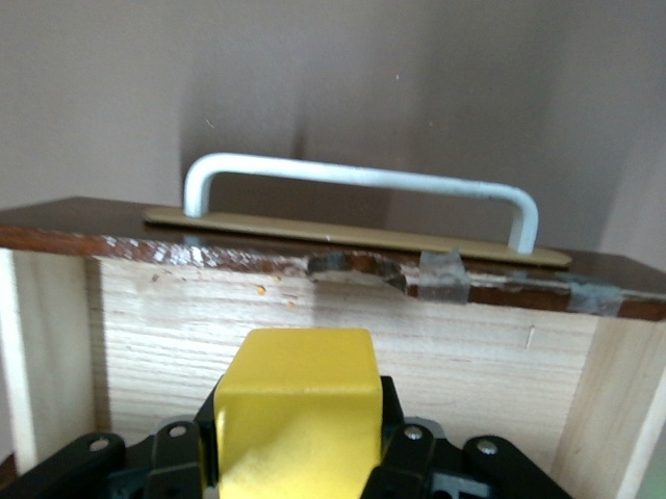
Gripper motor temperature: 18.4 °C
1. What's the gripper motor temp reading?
18.4 °C
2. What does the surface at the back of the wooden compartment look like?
It's pale wood with visible horizontal grain lines.
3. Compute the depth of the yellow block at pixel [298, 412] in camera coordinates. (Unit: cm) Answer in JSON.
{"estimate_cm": 11.8}
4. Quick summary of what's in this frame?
A yellow block sits between black gripper fingers in front of an open pale wooden compartment with a worn dark top and a whitish bar handle.
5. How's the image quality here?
It's a bit soft and grainy, with dim light on the wall and soft shadows behind the handle.
